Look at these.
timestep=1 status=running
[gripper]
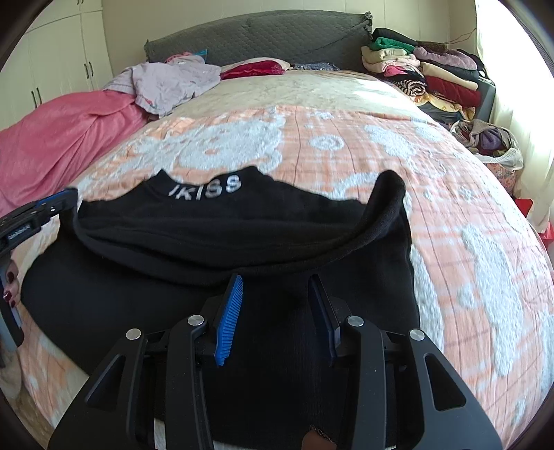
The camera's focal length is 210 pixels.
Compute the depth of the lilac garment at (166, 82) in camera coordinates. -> 695 mm
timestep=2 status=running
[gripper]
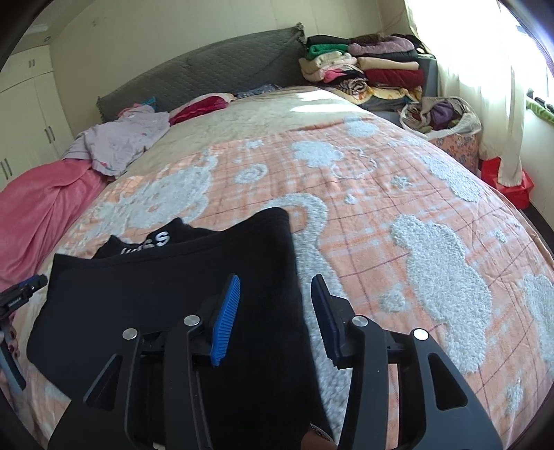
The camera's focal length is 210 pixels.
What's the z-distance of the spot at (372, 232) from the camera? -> 209 mm
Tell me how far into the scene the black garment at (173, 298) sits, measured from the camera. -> 175 mm
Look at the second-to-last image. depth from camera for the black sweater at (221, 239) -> 166 mm
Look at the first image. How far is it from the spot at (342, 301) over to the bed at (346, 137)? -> 336 mm
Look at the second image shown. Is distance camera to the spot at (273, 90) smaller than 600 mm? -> No
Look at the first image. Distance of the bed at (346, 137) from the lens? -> 346 mm
